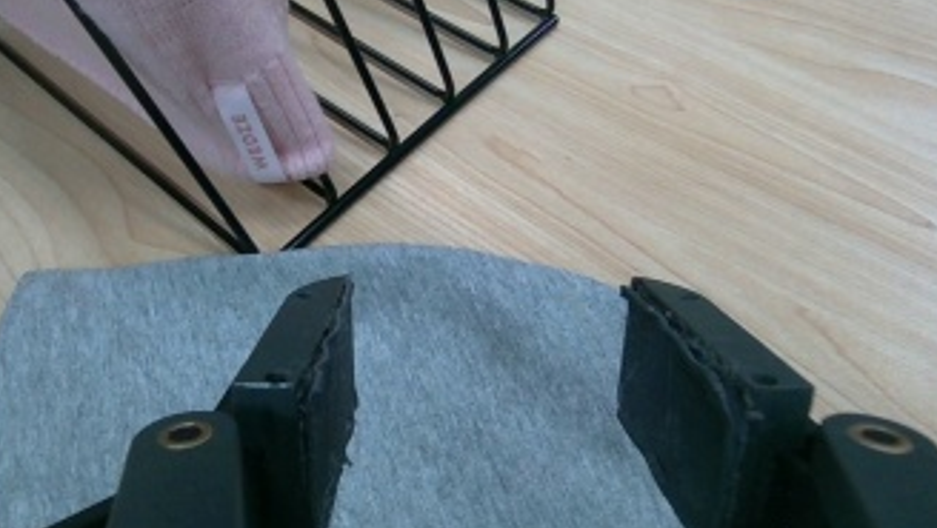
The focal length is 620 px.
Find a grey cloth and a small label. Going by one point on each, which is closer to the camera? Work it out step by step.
Grey cloth: at (507, 526), depth ~ 16.0 cm
Small label: at (241, 118), depth ~ 18.2 cm
Depths: 16.0 < 18.2
Closer: grey cloth
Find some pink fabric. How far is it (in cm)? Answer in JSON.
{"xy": [181, 1], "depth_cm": 15.7}
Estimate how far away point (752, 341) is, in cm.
8.2
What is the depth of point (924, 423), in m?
0.175
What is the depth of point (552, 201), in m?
0.213
